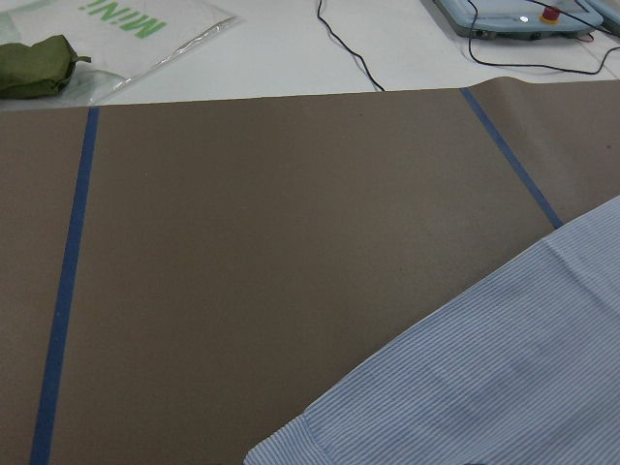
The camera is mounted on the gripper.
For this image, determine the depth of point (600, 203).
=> 41.9 cm
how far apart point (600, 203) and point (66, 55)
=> 65.4 cm
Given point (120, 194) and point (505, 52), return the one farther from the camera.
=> Point (505, 52)
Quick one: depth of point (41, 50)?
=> 59.7 cm
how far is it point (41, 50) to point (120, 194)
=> 36.7 cm
